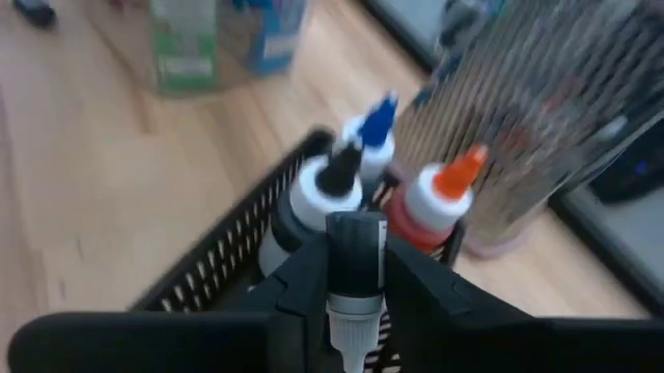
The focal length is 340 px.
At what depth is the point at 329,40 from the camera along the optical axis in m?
0.39

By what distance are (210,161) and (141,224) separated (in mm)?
64

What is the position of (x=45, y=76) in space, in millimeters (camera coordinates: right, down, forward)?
(-204, -81, 240)

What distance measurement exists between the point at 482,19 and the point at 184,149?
21.8 cm

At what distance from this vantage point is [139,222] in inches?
7.92

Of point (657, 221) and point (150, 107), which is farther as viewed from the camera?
point (657, 221)

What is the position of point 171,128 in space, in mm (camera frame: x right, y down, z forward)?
(-116, -44, 248)

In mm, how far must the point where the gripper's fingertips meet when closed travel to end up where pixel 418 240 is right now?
62

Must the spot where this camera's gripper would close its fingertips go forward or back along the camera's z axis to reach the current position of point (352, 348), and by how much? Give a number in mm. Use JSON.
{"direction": "back", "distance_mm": 18}

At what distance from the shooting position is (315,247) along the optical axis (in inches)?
3.63

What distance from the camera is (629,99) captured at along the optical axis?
6.58 inches

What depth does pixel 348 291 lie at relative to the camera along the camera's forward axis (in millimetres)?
91

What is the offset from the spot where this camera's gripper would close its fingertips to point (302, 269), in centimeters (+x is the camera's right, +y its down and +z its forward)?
(-1.7, 0.0, -3.2)

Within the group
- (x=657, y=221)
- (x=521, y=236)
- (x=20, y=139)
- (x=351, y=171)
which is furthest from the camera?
(x=657, y=221)

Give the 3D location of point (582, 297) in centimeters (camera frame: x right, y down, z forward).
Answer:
(21.2, 9.2, 27.9)

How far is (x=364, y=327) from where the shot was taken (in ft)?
0.30

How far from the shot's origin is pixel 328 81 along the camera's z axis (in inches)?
13.41

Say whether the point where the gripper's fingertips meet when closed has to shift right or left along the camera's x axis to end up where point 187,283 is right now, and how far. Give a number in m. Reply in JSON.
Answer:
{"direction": "left", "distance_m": 0.074}

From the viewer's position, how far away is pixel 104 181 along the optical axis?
0.21 metres

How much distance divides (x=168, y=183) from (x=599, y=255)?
370mm

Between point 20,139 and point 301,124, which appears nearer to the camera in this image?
point 20,139

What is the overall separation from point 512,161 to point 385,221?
0.16 m

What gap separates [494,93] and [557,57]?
0.04 m

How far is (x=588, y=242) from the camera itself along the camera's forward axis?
0.31m

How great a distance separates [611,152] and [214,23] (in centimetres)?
27.1

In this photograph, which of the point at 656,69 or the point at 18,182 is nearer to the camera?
the point at 656,69

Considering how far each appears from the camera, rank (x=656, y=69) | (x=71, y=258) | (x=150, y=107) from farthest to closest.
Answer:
(x=150, y=107), (x=71, y=258), (x=656, y=69)
